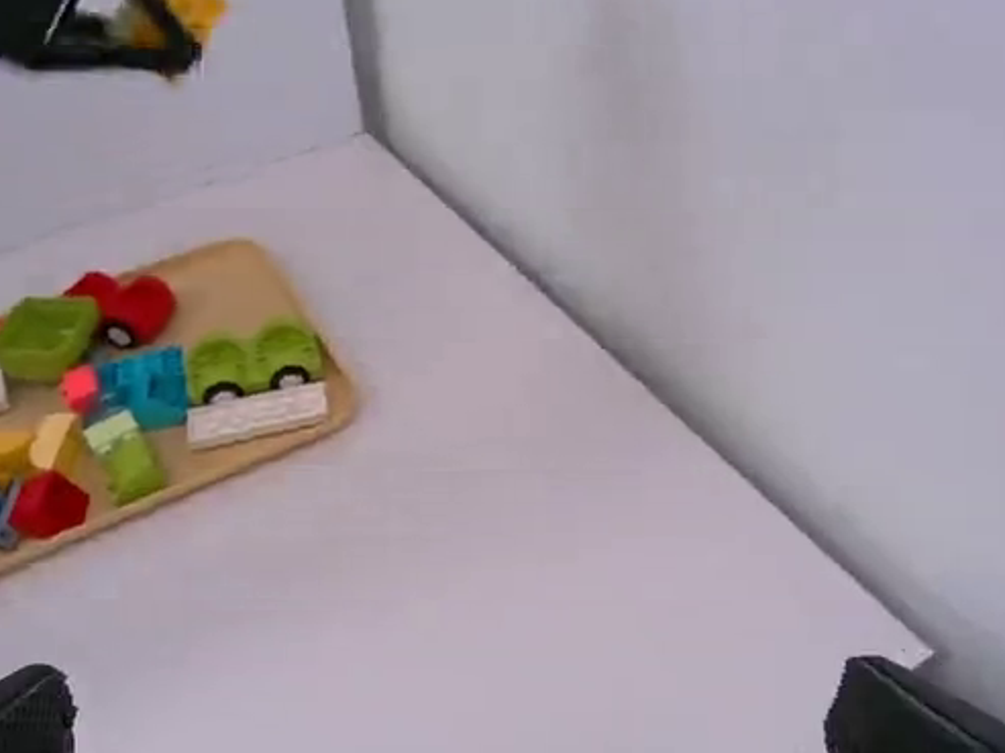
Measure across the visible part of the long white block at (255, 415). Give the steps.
Actual span ~ 9.6 cm
Opposite edges: (188, 430), (327, 400)
Span in pixels = sqrt((327 - 188)**2 + (430 - 400)**2) = 142 px
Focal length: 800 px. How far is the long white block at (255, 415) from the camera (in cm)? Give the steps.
Depth = focal length * actual span / span in pixels = 800 * 9.6 / 142 = 54.1 cm
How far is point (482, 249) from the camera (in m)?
0.700
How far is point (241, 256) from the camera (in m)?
0.709
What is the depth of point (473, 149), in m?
0.714
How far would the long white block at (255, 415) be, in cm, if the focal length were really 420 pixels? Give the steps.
Depth = focal length * actual span / span in pixels = 420 * 9.6 / 142 = 28.4 cm
